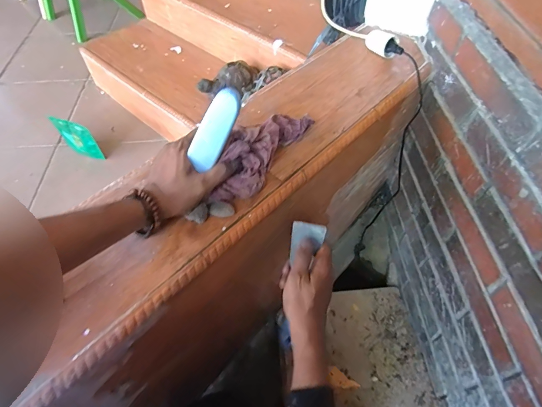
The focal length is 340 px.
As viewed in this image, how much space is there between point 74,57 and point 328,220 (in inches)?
55.21

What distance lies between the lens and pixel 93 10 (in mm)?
1671

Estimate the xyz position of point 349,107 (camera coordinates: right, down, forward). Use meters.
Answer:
(0.139, -0.170, 0.612)

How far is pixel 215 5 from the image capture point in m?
1.176

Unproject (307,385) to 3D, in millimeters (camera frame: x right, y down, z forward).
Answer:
(44, 217, 411)

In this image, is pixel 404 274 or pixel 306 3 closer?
pixel 404 274

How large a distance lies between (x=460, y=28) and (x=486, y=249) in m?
0.390

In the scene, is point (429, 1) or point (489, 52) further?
point (429, 1)

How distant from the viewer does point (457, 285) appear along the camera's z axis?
0.637m

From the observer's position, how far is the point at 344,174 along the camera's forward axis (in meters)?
0.659

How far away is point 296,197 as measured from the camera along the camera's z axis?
54.0 cm

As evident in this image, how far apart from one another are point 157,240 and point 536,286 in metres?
0.510

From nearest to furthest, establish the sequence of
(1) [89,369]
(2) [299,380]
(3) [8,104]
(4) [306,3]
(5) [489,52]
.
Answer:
1. (1) [89,369]
2. (2) [299,380]
3. (5) [489,52]
4. (4) [306,3]
5. (3) [8,104]

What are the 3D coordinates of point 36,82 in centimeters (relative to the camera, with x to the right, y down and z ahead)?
(-96.1, -49.5, 141.3)

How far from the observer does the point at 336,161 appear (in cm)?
57.8

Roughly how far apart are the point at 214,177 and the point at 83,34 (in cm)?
152.4

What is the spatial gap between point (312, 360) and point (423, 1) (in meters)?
0.707

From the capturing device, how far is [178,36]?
1.265m

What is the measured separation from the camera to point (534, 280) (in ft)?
1.531

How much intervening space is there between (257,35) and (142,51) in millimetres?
491

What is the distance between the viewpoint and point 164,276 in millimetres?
425

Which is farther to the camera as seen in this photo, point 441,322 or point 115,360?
point 441,322

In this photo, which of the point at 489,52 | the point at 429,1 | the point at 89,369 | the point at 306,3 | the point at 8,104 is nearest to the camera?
the point at 89,369
